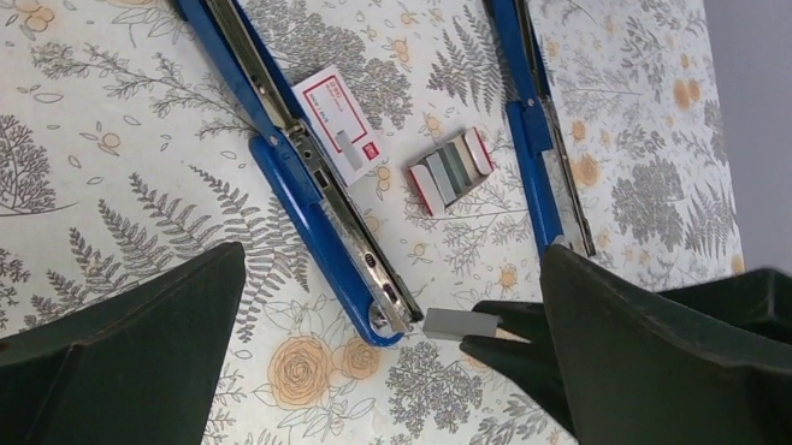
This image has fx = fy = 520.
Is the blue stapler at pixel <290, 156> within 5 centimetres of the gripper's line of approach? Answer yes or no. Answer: No
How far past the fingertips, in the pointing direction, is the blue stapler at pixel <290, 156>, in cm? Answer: 11.4 centimetres
